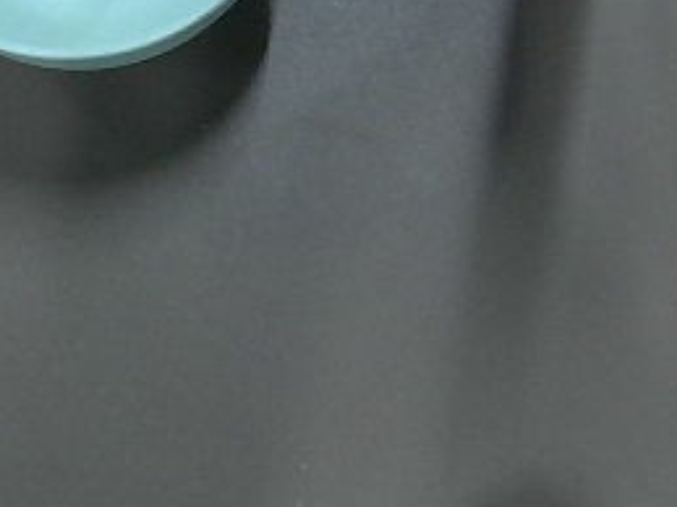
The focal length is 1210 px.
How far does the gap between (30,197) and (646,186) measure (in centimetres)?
20.0

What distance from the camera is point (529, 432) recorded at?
385 mm

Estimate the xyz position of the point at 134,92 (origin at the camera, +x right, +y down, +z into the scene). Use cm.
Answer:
(-6.7, -5.3, 39.9)

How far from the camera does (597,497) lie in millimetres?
383

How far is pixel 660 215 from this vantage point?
401mm

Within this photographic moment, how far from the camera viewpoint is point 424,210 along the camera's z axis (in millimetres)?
397

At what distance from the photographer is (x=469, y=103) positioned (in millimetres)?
405

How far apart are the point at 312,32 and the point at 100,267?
10.5 cm

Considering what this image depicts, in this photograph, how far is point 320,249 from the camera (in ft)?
1.29

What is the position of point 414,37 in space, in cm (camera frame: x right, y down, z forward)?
(2.4, -7.1, 40.8)

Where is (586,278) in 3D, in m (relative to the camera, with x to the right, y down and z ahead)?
(0.079, 0.008, 0.396)

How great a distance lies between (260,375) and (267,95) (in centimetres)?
9.3

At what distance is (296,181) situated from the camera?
397 millimetres

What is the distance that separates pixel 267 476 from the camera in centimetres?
37.8

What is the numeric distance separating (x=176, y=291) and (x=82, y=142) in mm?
59

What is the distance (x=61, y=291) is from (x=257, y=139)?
8.1cm

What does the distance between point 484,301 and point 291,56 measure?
103 millimetres

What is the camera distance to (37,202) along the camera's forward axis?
390 mm
